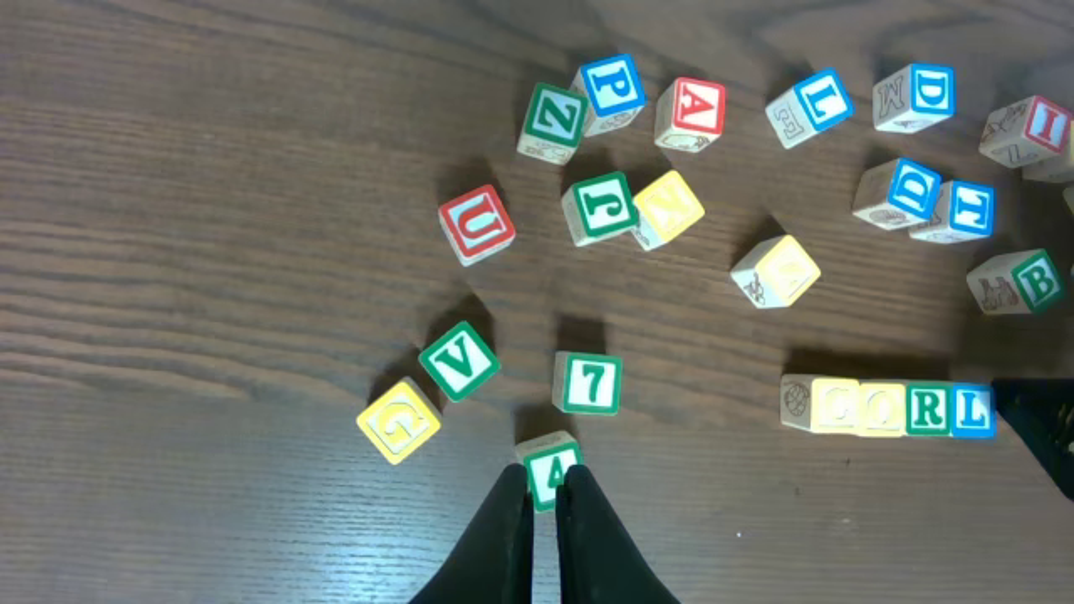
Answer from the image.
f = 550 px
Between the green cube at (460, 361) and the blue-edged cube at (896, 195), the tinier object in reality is the green cube.
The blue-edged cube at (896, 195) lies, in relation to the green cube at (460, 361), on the right side of it in the image.
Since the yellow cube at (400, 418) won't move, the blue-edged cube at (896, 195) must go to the left in the image to meet it.
